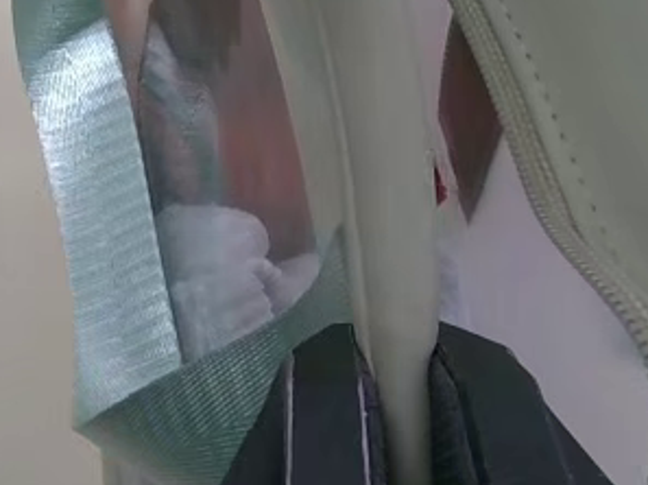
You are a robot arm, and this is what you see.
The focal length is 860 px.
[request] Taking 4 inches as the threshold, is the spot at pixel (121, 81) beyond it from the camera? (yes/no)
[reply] yes
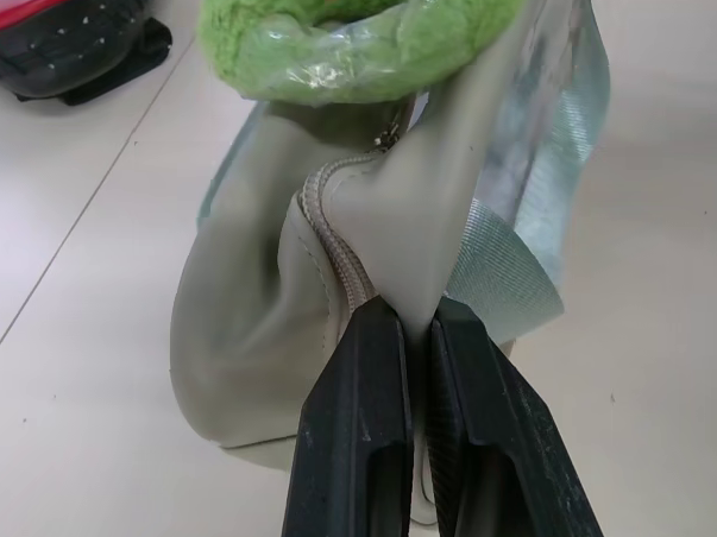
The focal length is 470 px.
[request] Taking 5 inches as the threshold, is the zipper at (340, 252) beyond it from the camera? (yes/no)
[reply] no
